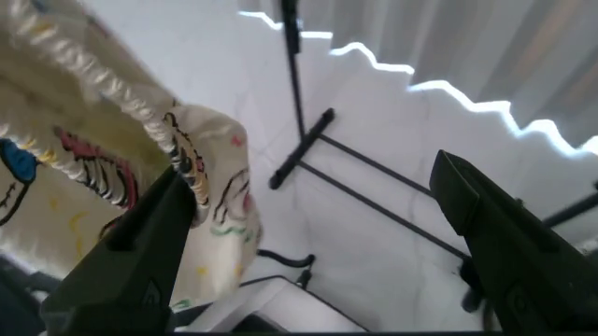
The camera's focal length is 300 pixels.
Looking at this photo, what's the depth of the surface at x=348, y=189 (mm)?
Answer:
about 1063 mm
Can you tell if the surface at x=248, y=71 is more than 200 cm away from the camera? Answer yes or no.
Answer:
no
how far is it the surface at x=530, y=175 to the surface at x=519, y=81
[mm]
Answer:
about 340 mm
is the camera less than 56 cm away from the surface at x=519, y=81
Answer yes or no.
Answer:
no
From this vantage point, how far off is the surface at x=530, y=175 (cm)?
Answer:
about 103.1 cm
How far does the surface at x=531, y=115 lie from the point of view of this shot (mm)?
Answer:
about 1083 mm
